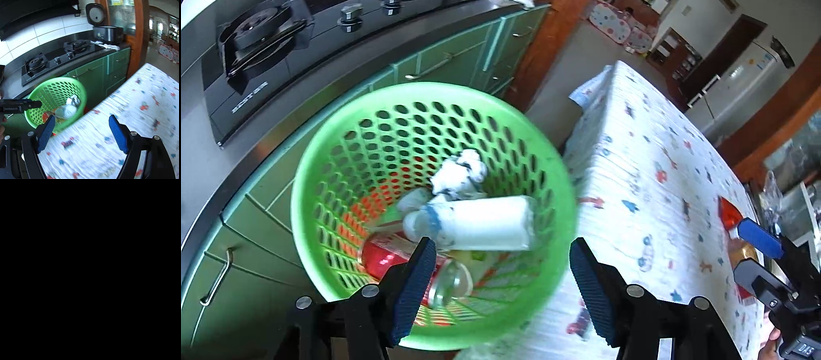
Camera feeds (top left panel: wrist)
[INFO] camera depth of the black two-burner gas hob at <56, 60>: 59.6 cm
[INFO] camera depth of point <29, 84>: 47.3 cm
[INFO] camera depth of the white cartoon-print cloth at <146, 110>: 26.2 cm
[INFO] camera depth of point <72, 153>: 19.3 cm
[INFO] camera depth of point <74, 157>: 18.4 cm
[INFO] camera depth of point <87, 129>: 24.3 cm
